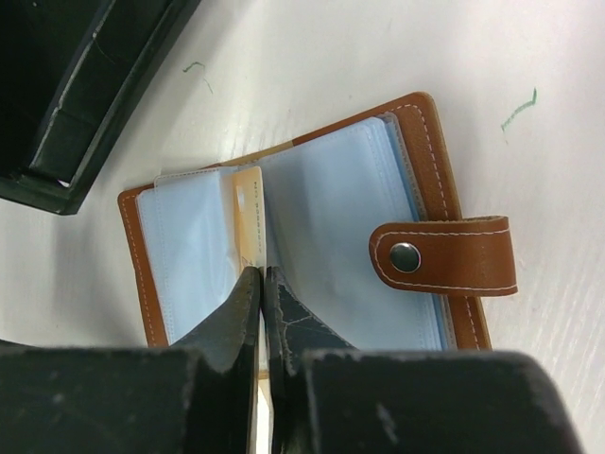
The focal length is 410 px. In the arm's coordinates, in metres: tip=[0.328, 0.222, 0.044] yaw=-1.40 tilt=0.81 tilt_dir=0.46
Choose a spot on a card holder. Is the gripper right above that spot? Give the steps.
Card holder: at (415, 215)
Where the gripper would land: (286, 256)
Error right in the image ≈ 0.053 m
Error up in the image ≈ 0.020 m
Image right, in the arm's axes = (cos(yaw), sin(yaw)) = (cos(-1.40), sin(-1.40)) = (0.170, -0.985)
Image up, in the arm's axes = (-sin(yaw), cos(yaw)) = (0.985, 0.170)
Move = error right · image right + error up · image up = 0.053 · (0.170, -0.985) + 0.020 · (0.985, 0.170) = (0.029, -0.049) m
Target = tip + move = (0.328, 0.222) + (0.029, -0.049) = (0.357, 0.173) m
Distance to move = √(0.029² + (-0.049)²) = 0.057 m
Lined up (within 0.02 m)? 0.057 ≥ 0.02, so no
